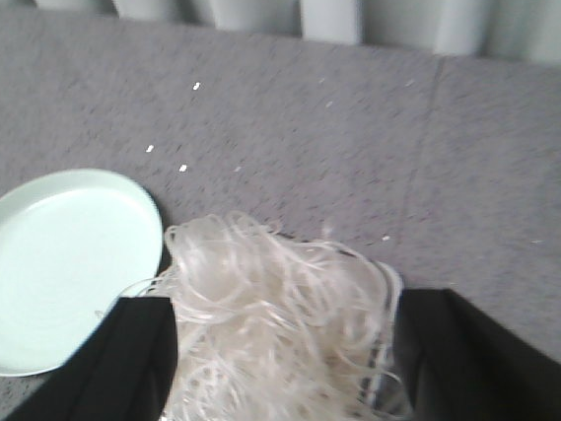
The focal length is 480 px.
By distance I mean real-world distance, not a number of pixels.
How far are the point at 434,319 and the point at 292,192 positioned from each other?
337 millimetres

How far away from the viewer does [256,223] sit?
0.398 m

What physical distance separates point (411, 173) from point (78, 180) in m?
0.302

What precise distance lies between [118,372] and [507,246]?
36.1cm

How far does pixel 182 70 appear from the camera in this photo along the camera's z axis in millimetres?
542

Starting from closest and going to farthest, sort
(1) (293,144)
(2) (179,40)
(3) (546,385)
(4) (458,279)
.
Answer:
1. (3) (546,385)
2. (4) (458,279)
3. (1) (293,144)
4. (2) (179,40)

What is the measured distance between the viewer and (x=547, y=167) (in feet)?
1.369

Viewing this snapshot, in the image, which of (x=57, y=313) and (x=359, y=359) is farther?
(x=57, y=313)

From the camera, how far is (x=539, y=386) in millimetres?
73

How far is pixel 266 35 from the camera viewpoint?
561 millimetres

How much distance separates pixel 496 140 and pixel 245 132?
231 millimetres

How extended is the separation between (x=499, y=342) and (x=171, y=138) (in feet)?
1.429

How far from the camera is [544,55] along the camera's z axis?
1.627 ft

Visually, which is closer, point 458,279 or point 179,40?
point 458,279

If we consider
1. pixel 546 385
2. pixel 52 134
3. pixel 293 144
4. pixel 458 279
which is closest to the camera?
pixel 546 385

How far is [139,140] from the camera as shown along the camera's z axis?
48.6 cm

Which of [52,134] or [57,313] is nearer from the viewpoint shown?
[57,313]

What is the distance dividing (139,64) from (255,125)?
17.8 centimetres

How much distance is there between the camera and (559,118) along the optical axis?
44.5 centimetres

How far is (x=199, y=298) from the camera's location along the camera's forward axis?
254mm

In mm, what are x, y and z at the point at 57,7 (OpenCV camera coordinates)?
(-300, -273, 648)

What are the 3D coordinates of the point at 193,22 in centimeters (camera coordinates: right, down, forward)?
(-11.2, -24.3, 62.1)

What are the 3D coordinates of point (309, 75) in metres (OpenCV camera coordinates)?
(0.030, -0.144, 0.515)
